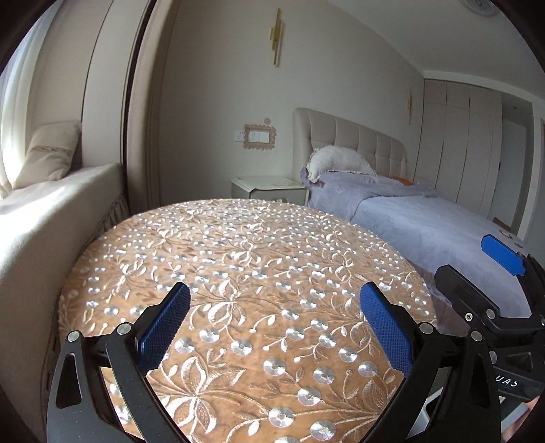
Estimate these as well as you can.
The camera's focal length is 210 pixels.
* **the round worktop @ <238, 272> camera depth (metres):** 0.36
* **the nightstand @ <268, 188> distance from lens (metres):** 1.35
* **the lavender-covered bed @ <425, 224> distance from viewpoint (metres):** 0.87
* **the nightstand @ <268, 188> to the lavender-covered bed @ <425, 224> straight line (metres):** 0.97
